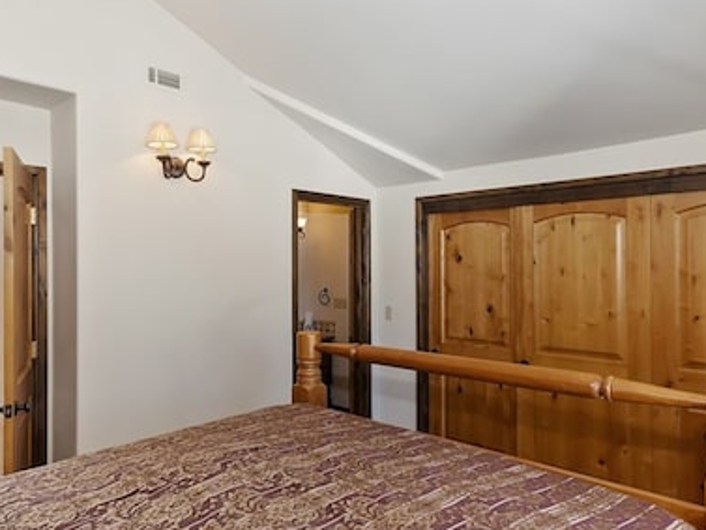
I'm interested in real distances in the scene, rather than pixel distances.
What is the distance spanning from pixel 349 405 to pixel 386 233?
1432 mm

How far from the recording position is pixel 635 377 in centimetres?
302

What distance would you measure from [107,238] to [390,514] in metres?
2.26

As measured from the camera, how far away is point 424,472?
1.55m

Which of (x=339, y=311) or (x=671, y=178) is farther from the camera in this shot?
(x=339, y=311)

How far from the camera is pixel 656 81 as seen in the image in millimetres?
2430

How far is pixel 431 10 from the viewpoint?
2396 mm

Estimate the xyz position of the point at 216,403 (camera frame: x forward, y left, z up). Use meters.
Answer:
(3.33, 0.85, -0.86)

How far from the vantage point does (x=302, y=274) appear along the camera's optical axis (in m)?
5.85

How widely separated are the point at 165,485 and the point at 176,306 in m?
1.79

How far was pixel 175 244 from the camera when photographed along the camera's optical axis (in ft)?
10.3

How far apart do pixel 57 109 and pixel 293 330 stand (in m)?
1.97

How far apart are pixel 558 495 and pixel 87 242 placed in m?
2.50

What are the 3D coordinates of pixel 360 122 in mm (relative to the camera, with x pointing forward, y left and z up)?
(3539, -50, 945)

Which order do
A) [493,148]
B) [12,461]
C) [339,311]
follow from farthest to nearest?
[339,311] > [493,148] > [12,461]

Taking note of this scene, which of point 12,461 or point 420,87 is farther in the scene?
point 420,87

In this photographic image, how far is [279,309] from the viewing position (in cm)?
366

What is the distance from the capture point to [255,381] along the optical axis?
3535 millimetres

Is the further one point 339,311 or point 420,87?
point 339,311

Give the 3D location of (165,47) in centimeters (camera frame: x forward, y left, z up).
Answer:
(312, 110, 127)

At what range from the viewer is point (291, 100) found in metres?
3.53

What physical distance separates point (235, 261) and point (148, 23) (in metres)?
1.47

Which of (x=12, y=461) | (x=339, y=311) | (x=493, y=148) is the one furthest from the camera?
(x=339, y=311)
